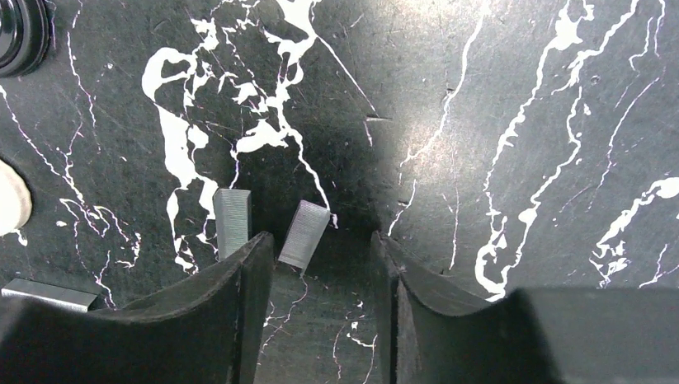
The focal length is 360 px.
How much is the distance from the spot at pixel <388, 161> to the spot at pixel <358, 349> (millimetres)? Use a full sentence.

Between the spot at pixel <388, 161> and the spot at pixel <358, 349>, the distance is 103 millimetres.

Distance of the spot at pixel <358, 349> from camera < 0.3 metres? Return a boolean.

True

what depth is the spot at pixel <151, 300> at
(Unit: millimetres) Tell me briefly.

The spot at pixel <151, 300> sits 78 millimetres from the camera.

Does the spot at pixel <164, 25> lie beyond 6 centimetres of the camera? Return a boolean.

True

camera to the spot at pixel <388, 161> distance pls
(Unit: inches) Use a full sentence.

The spot at pixel <388, 161> appears at a camera distance of 5.4 inches.

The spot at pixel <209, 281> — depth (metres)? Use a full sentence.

The distance between the lens and the spot at pixel <209, 281> is 0.092 metres.

